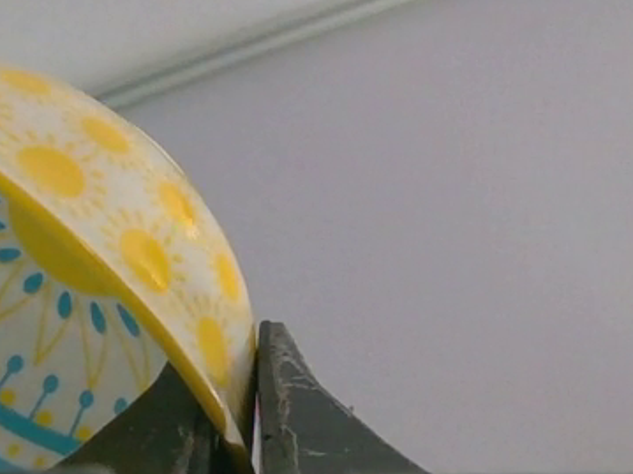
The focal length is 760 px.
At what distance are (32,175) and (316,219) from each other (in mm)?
767

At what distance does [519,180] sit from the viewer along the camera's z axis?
86.6 centimetres

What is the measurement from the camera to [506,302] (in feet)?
2.82

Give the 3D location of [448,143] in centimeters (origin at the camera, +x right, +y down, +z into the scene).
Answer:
(14.6, -10.5, 86.7)

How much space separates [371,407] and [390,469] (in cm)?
79.6

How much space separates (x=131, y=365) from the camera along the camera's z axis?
167mm

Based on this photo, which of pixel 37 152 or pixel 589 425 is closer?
pixel 37 152

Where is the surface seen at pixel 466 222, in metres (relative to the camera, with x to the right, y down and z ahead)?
(0.165, -0.016, 0.864)

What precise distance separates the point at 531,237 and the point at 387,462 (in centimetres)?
81.7

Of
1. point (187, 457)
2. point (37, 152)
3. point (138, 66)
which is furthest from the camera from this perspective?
point (138, 66)

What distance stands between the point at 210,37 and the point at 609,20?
445 millimetres

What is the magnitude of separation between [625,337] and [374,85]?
0.39 m

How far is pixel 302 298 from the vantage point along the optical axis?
859mm

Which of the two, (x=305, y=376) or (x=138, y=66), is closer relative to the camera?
(x=305, y=376)

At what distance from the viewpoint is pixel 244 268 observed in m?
0.86

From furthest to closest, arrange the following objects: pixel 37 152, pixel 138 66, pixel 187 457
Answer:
pixel 138 66
pixel 37 152
pixel 187 457

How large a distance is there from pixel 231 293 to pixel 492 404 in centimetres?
78.1

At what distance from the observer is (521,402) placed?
0.85 m

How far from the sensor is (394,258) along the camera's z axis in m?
0.86

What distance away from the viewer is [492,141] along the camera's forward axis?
0.87 m

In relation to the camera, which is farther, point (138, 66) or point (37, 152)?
point (138, 66)

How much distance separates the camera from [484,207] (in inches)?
34.04

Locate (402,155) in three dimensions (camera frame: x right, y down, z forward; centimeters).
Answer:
(9.5, -9.1, 86.6)
